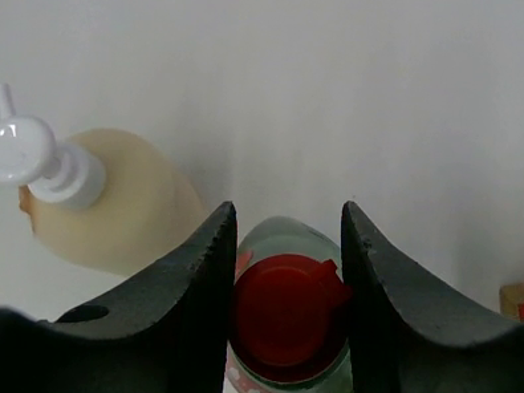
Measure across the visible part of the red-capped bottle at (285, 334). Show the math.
Physical size ≈ 2.6 cm
Opposite edges: (231, 334), (346, 334)
Size in pixels = 346 - 231 = 115 px
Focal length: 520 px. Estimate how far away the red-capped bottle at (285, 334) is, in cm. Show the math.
Depth = focal length · physical size / size in pixels = 520 · 2.6 / 115 = 11.8 cm
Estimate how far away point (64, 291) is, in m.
0.370
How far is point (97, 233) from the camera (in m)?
0.258
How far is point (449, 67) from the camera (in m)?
0.410
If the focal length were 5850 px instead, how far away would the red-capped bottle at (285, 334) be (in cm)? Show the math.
Depth = focal length · physical size / size in pixels = 5850 · 2.6 / 115 = 132.3 cm
